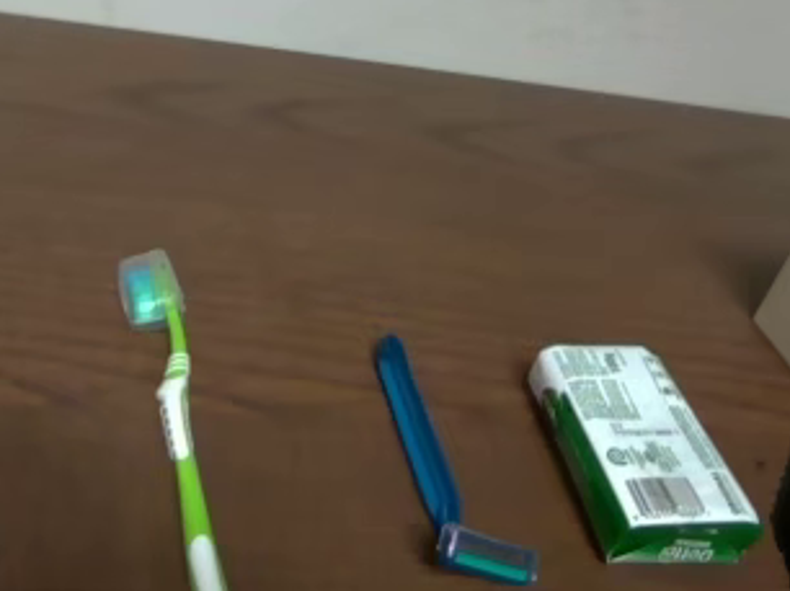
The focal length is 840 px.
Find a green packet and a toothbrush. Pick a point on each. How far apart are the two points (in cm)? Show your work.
Green packet: at (669, 509), depth ≈ 28.5 cm
Toothbrush: at (153, 298), depth ≈ 34.5 cm
Gap across the image ≈ 20.2 cm
Depth gap = 34.5 - 28.5 = 6.0 cm
Distance = sqrt(gap across the image^2 + depth gap^2) = sqrt(20.2^2 + 6.0^2) = 21.1 cm
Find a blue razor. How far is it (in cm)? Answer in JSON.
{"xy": [478, 556], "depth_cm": 27.3}
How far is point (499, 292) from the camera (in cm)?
41.6
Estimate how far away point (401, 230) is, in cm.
44.6
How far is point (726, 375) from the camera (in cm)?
39.7
